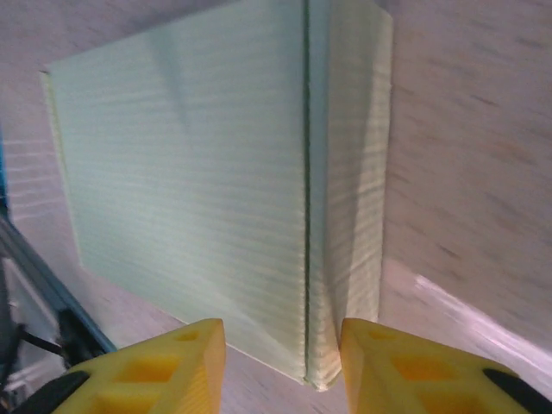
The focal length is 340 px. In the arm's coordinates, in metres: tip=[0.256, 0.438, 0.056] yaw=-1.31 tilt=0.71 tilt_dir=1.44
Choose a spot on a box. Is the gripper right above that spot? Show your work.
Box: pixel (190, 172)
Spot straight below the gripper: (296, 325)
Error right in the picture ≈ -0.046 m
Error up in the picture ≈ 0.042 m
Picture right, in the arm's axes = (cos(yaw), sin(yaw)) = (cos(-1.31), sin(-1.31)) = (0.258, -0.966)
Picture up, in the arm's axes = (-sin(yaw), cos(yaw)) = (0.966, 0.258)
Move = error right * picture right + error up * picture up = -0.046 * (0.258, -0.966) + 0.042 * (0.966, 0.258) = (0.029, 0.055) m
Goal = tip + move = (0.256, 0.438) + (0.029, 0.055) = (0.285, 0.493) m
Distance to move = sqrt(0.029^2 + 0.055^2) = 0.062 m
Lined up (within 0.02 m)? 0.062 >= 0.02, so no
